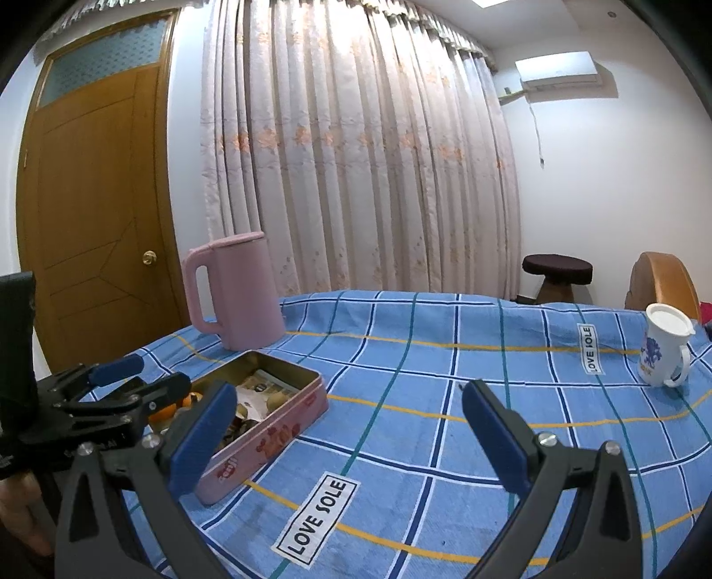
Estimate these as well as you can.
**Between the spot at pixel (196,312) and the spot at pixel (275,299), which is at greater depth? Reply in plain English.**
Out of the spot at pixel (196,312) and the spot at pixel (275,299), the one further from the camera is the spot at pixel (275,299).

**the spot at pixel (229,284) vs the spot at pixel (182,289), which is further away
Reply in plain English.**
Between the spot at pixel (229,284) and the spot at pixel (182,289), the object deeper in the scene is the spot at pixel (182,289).

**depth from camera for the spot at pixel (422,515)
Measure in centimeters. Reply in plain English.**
The camera is separated from the spot at pixel (422,515) by 16.3 centimetres.

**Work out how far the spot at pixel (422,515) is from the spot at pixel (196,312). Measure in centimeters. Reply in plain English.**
The Euclidean distance from the spot at pixel (422,515) to the spot at pixel (196,312) measures 45.9 centimetres.

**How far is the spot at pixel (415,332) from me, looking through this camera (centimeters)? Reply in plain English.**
The z-distance from the camera to the spot at pixel (415,332) is 44.7 centimetres.

